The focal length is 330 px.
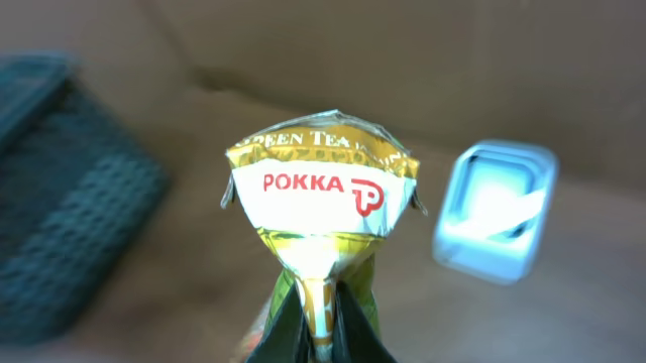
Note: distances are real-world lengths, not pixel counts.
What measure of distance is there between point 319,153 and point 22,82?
618mm

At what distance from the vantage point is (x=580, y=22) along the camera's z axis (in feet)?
0.92

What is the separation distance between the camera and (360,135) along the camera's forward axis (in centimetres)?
9.3

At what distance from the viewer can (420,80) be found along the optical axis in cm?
44.1

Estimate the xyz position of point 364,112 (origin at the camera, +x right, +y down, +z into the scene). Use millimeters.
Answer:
(78, -118, 573)

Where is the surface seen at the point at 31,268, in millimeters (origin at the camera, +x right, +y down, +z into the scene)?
(-404, 125, 455)

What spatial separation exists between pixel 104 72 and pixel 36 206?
46.1cm

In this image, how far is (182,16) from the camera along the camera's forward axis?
2.240 ft

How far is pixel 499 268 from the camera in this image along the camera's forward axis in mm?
368

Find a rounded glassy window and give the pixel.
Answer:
(496, 222)

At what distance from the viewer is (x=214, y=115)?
764 mm

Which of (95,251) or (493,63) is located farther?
(95,251)

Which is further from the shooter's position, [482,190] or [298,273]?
[482,190]

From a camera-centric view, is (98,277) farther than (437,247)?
Yes

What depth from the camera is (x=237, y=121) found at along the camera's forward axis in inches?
28.14

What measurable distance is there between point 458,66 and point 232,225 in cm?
41.1

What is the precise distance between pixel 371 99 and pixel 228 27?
31.0cm

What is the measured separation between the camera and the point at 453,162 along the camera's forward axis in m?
0.47
